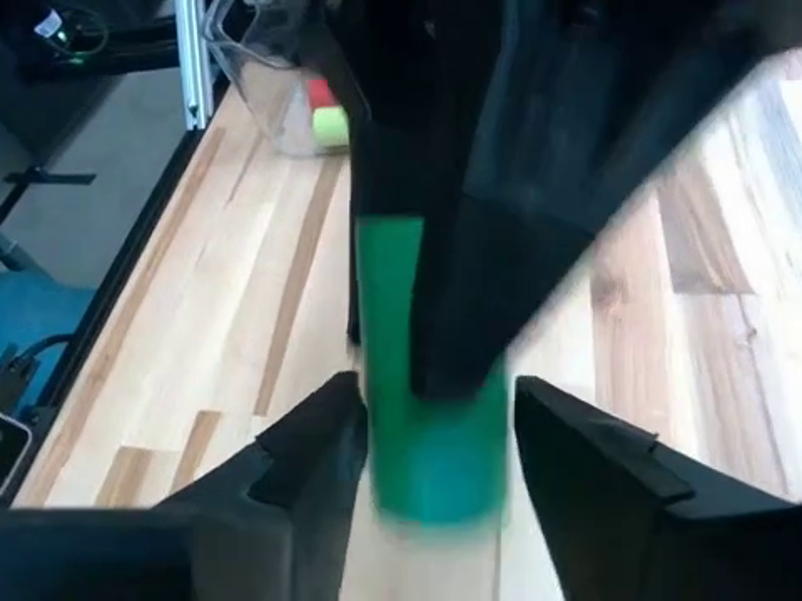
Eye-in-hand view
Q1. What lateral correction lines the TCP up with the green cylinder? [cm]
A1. 0.2cm to the left.

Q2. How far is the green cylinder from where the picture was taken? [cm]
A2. ~9.9cm.

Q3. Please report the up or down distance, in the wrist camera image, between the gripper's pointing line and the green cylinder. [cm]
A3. 0.3cm down.

